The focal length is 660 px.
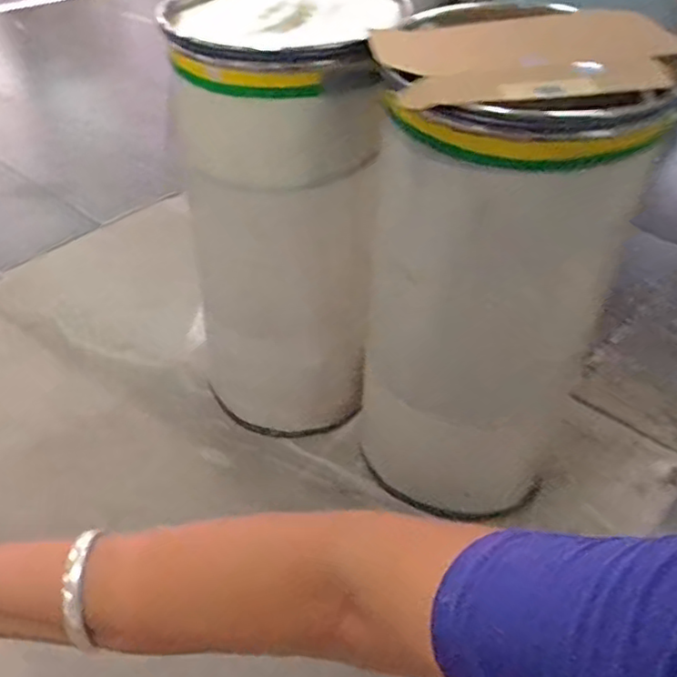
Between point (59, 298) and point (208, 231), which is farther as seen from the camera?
point (59, 298)

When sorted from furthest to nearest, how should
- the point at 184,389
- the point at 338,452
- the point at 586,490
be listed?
1. the point at 184,389
2. the point at 338,452
3. the point at 586,490

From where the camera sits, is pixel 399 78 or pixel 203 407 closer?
pixel 399 78

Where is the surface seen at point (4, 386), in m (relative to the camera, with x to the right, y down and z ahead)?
(-1.165, 0.167, 2.262)

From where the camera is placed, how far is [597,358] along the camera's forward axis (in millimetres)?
2170

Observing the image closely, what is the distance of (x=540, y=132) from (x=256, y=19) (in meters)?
0.84

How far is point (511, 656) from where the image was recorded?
0.31 meters

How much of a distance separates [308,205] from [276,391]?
58.9 centimetres

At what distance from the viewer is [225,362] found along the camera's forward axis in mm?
1930

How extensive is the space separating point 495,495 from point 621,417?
0.61 metres

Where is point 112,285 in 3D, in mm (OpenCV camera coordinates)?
(-812, -191, 2339)

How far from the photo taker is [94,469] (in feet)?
6.00

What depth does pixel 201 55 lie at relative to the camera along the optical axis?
126.7cm

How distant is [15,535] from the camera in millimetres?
1769

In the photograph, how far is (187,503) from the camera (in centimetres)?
185.8

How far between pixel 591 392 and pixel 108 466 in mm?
1448

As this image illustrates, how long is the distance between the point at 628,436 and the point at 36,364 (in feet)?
6.41

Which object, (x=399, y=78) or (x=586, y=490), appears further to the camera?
(x=586, y=490)

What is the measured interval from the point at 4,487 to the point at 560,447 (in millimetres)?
1477

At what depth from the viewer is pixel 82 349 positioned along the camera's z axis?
2.26m

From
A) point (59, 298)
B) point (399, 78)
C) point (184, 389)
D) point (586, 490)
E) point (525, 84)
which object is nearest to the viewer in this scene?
point (525, 84)

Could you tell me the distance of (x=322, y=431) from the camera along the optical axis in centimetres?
188.0

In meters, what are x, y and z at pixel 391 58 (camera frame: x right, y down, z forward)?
(0.107, -0.563, 1.326)
